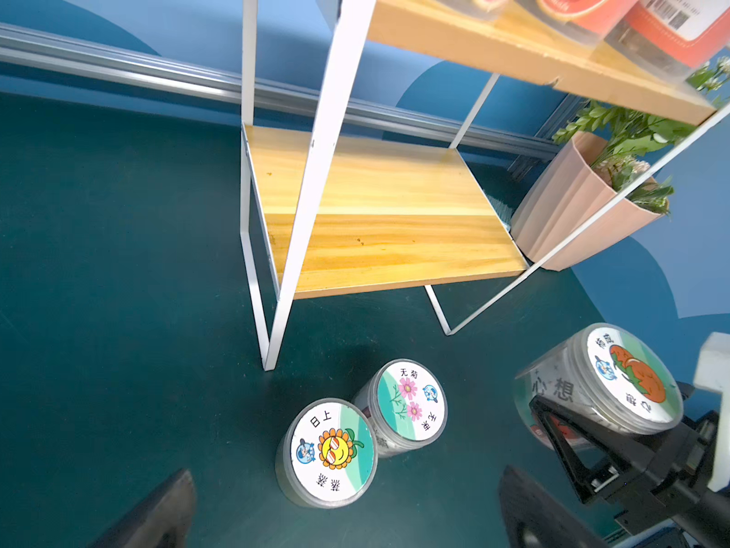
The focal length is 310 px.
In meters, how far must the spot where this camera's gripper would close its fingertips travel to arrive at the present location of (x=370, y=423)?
0.22

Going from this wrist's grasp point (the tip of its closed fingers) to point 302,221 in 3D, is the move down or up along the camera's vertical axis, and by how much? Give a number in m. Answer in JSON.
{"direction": "up", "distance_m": 0.083}

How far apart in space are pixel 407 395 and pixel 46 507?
32.0 cm

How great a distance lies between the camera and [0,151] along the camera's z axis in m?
0.37

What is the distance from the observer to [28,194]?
350mm

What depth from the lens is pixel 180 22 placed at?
433mm

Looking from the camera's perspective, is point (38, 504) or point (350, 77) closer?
point (350, 77)

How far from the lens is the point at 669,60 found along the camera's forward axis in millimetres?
202

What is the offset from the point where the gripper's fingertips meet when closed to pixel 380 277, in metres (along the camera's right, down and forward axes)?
(0.018, -0.052, 0.180)

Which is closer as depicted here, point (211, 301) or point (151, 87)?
point (211, 301)

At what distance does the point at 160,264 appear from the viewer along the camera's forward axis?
0.36 meters

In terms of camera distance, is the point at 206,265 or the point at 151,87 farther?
the point at 151,87

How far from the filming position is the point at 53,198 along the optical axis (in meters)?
0.36

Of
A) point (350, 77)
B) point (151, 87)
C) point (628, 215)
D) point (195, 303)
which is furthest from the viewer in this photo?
point (628, 215)

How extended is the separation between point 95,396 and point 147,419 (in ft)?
0.18

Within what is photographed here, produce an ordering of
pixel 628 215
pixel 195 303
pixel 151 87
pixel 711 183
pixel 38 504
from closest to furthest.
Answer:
pixel 38 504
pixel 195 303
pixel 151 87
pixel 628 215
pixel 711 183

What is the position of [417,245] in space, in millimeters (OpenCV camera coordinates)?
(51, -26, 311)

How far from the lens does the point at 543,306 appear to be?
581mm

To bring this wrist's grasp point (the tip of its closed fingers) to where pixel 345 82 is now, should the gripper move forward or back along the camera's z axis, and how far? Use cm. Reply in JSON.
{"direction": "forward", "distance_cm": 2.9}

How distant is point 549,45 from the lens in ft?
0.51

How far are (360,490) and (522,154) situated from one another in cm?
74.3

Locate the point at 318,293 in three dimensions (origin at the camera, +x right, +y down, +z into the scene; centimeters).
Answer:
(-3.9, 1.6, 24.7)

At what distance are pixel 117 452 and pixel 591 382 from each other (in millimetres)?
409

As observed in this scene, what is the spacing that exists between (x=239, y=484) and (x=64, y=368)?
20.1cm

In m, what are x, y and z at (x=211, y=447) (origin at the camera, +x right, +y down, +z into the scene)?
(-0.153, 0.162, 0.287)

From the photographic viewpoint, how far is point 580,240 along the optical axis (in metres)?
0.56

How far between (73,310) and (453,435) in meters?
0.46
